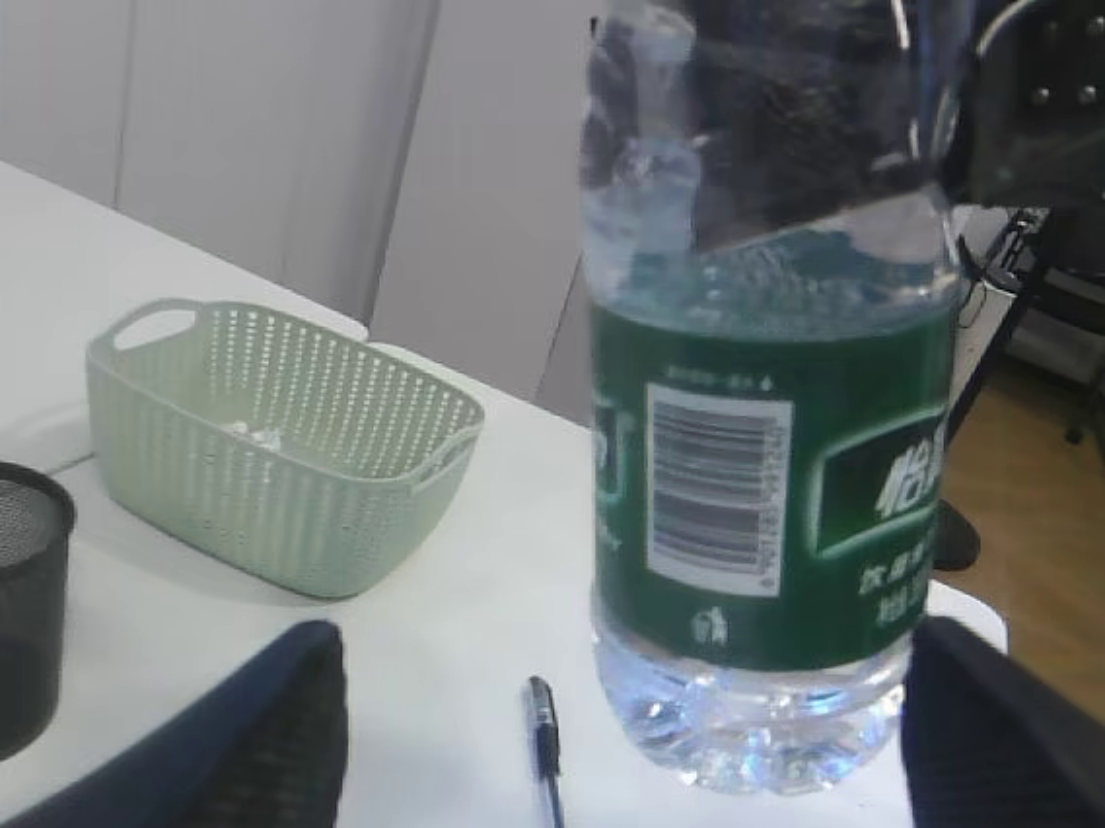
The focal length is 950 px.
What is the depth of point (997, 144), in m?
0.238
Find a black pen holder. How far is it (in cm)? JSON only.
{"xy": [14, 603], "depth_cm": 36.8}
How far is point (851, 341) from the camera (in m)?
0.175
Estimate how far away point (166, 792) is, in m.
0.080
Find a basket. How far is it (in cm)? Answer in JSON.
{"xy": [277, 467], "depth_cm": 49.4}
